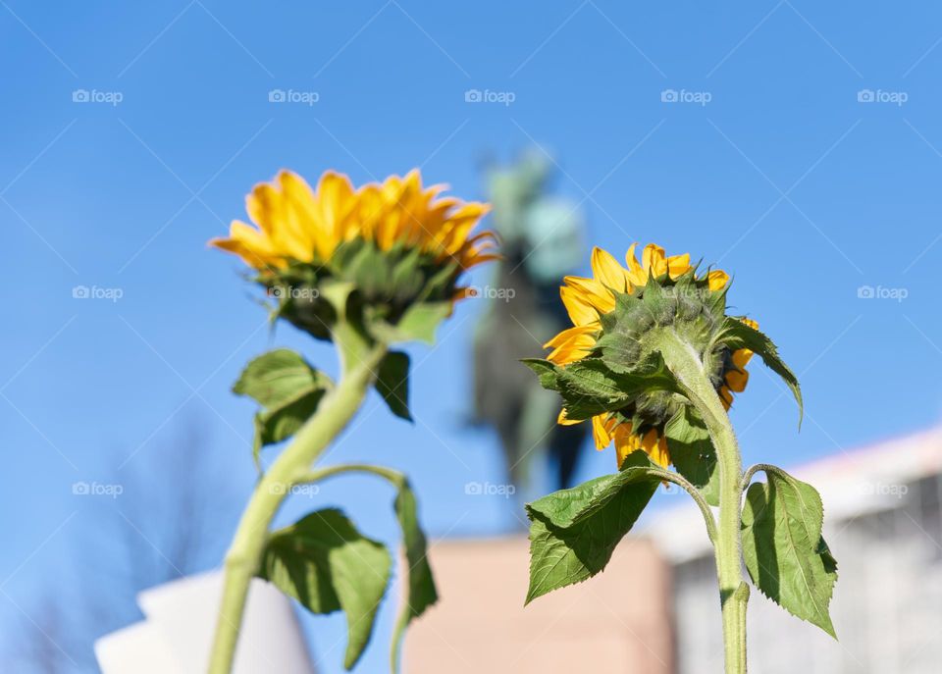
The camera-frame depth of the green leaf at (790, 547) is 32.5 inches.
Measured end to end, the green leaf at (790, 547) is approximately 3.3 inches.
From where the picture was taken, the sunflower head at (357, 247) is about 37.2 inches away.
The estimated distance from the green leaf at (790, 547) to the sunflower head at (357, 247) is 11.2 inches.
